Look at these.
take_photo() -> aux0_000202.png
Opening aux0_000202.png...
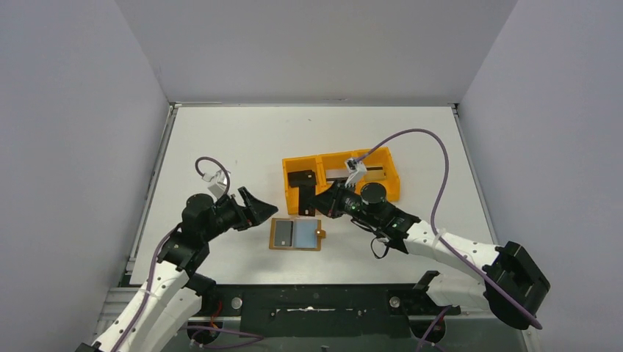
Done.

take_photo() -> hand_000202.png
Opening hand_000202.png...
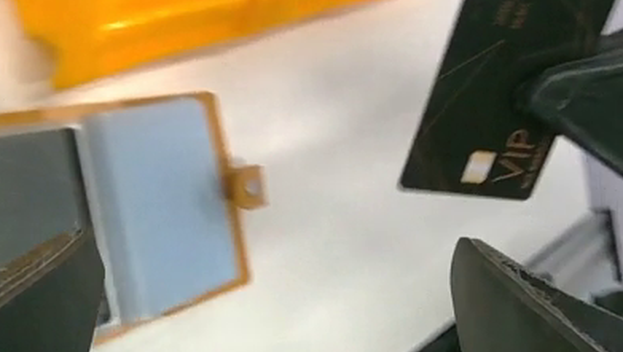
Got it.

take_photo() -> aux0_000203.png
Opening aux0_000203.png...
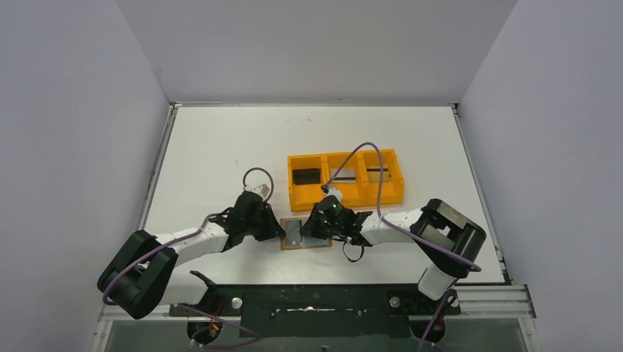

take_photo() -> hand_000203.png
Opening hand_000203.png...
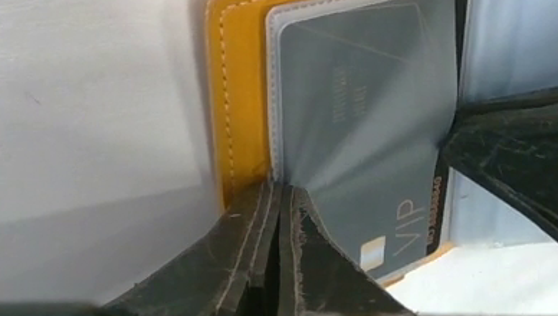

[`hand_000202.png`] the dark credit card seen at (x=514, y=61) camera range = 213 millimetres
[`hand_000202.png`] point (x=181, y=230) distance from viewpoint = 330 millimetres
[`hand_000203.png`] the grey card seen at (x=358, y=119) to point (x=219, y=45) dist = 43 millimetres
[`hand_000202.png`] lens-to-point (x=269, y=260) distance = 386 millimetres
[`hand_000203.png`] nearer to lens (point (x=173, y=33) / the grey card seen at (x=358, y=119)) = point (x=173, y=33)
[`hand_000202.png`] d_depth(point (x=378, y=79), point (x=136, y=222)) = 173 millimetres
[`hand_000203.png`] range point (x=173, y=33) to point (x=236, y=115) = 23 millimetres
